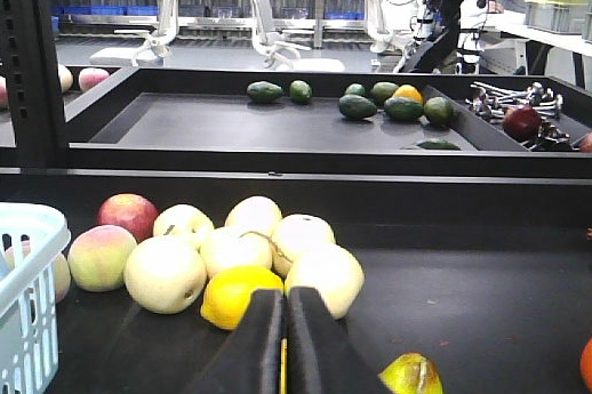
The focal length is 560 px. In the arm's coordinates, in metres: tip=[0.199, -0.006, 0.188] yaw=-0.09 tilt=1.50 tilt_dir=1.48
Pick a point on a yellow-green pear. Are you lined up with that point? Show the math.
Yellow-green pear: pixel (410, 377)
Spot straight below the gripper: below the picture
Gap right in the picture ≈ 0.107 m
Gap up in the picture ≈ 0.215 m
Picture right, in the arm's axes = (cos(yaw), sin(yaw)) = (cos(-0.09), sin(-0.09)) = (0.996, -0.090)
Picture up, in the arm's axes = (-sin(yaw), cos(yaw)) = (0.090, 0.996)
Move = gap right * picture right + gap up * picture up = 0.107 * (0.996, -0.090) + 0.215 * (0.090, 0.996) = (0.126, 0.205) m
Goal = tip + move = (0.199, -0.006) + (0.126, 0.205) = (0.325, 0.199) m
Length of the move = sqrt(0.126^2 + 0.205^2) = 0.241 m
Lined up (within 0.02 m)? 0.241 >= 0.02, so no
